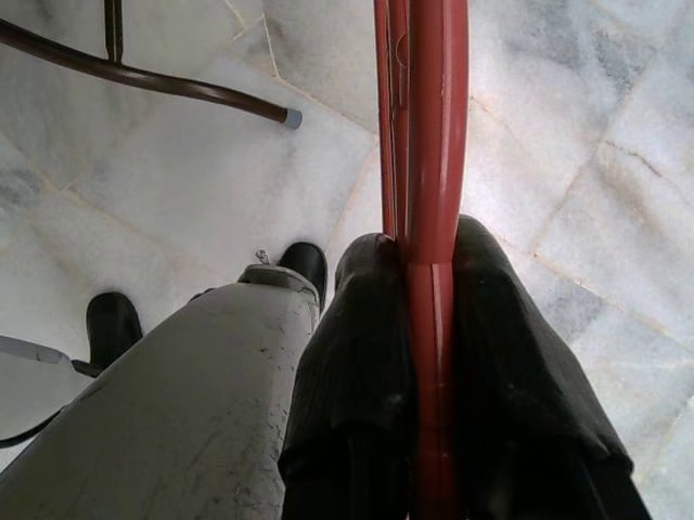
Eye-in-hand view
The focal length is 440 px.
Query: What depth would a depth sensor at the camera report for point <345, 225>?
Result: 0.619 m, roughly.
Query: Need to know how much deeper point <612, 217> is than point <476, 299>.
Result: It's 0.576 m deeper.
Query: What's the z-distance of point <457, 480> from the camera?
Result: Roughly 0.063 m.
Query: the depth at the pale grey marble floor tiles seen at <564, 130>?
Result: The camera is 0.631 m from the pale grey marble floor tiles seen at <564, 130>.
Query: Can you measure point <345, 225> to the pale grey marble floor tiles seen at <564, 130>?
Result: Roughly 0.343 m in a straight line.
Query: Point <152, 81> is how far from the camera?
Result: Depth: 0.486 m.
